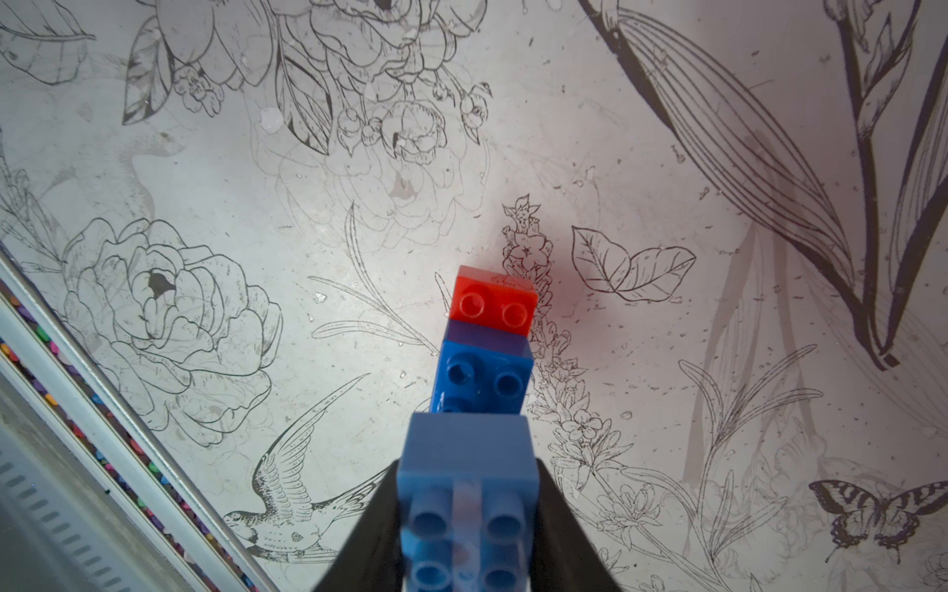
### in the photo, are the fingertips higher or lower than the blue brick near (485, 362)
In the photo, the fingertips appear lower than the blue brick near (485, 362).

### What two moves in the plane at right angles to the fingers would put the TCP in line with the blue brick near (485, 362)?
1 centimeter right, 2 centimeters up.

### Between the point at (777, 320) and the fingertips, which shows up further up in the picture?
In the picture, the point at (777, 320) appears further up.

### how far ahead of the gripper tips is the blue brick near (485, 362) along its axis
About 3 centimeters.

